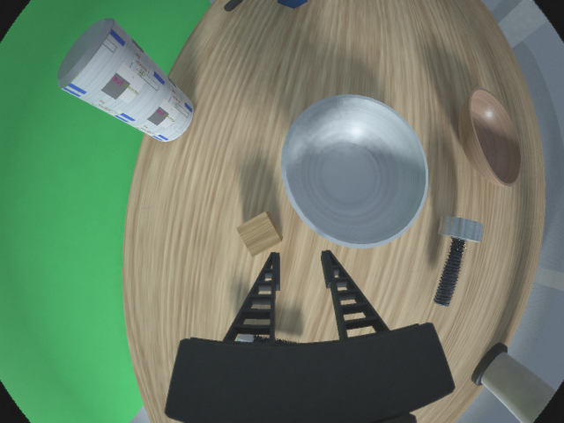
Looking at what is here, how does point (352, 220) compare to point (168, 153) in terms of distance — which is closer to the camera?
point (352, 220)

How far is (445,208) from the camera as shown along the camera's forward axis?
0.17 meters

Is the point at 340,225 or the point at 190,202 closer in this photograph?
the point at 340,225

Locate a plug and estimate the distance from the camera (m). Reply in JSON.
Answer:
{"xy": [232, 4], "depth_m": 0.168}

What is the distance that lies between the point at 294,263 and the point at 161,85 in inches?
7.24

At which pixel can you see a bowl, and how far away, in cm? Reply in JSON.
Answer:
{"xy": [354, 171], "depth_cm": 16.8}

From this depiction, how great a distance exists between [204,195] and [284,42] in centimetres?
19.0

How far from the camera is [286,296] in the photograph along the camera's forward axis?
0.17 metres

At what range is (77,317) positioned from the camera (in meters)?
0.32

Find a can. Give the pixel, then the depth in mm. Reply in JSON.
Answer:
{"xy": [124, 82], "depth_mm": 82}

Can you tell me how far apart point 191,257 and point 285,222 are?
96 mm

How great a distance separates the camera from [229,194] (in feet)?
0.58

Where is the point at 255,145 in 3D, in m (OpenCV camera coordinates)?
(-0.024, -0.059, 0.176)

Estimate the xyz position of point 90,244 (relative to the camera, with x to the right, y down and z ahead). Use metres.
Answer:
(-0.545, 0.094, 0.394)

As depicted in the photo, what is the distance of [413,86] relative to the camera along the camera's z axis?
0.553 ft

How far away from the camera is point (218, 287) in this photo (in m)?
0.18

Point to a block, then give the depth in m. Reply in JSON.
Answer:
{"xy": [260, 233], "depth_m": 0.150}

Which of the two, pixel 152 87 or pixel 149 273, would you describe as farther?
pixel 149 273

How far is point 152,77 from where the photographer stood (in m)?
0.10

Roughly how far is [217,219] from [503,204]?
1.197 ft

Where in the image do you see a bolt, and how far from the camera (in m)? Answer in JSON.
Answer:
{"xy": [456, 253], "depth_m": 0.138}

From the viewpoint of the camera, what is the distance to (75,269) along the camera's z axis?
0.33m
